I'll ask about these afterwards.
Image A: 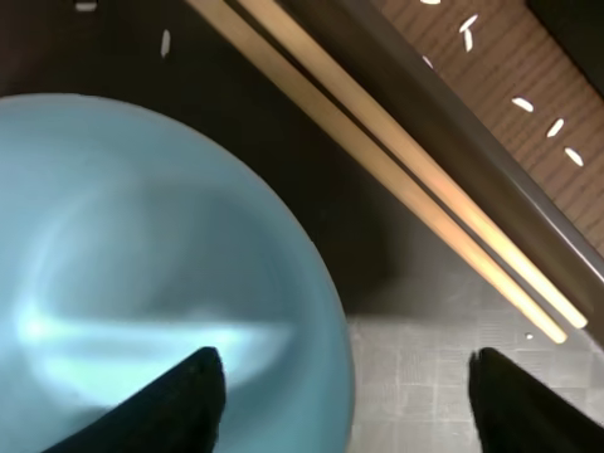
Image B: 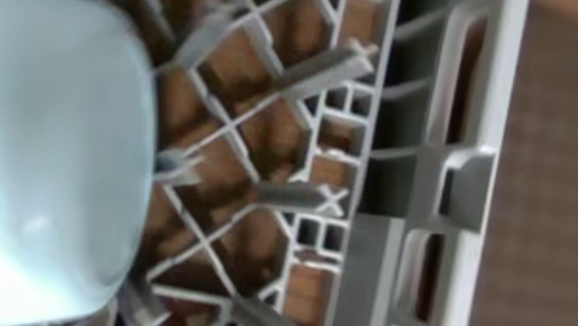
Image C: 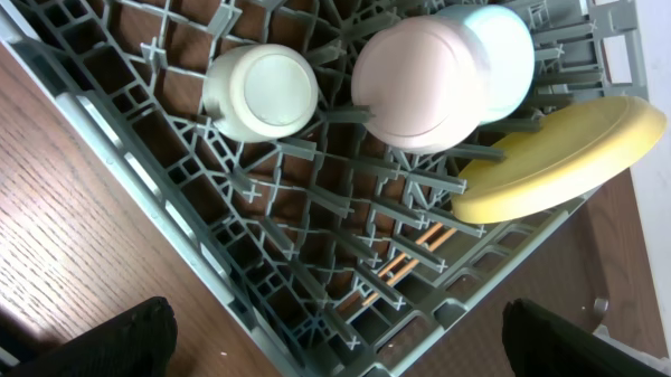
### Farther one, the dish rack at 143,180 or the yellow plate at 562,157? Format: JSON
{"estimate": "yellow plate"}

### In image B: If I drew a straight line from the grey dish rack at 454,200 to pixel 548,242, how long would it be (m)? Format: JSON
{"estimate_m": 0.143}

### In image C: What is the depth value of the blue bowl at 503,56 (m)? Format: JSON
{"estimate_m": 0.322}

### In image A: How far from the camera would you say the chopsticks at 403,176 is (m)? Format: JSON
{"estimate_m": 0.120}

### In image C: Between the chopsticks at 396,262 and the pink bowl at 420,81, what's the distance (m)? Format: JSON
{"estimate_m": 0.212}

